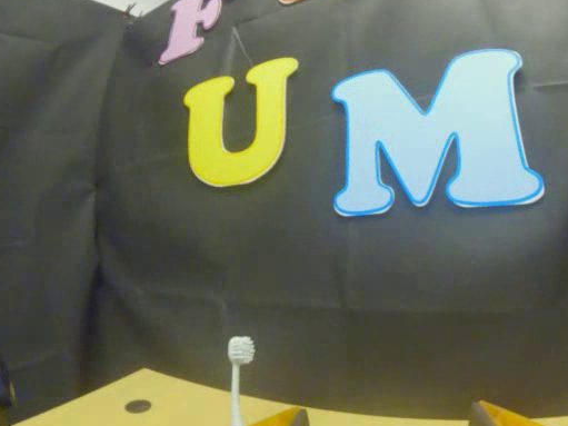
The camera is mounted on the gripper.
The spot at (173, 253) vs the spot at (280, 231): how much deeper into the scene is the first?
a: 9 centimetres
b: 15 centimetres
b: 15 centimetres
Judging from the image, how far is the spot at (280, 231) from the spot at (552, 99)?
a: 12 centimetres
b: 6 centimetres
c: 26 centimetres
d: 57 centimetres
d: 57 centimetres
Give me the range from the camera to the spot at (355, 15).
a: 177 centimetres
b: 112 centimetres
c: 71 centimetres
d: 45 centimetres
c: 71 centimetres
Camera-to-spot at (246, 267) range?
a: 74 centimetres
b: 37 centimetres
a: 74 centimetres
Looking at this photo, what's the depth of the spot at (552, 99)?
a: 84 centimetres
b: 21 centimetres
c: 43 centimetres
c: 43 centimetres
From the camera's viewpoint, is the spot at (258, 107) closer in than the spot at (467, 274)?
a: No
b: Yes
a: No
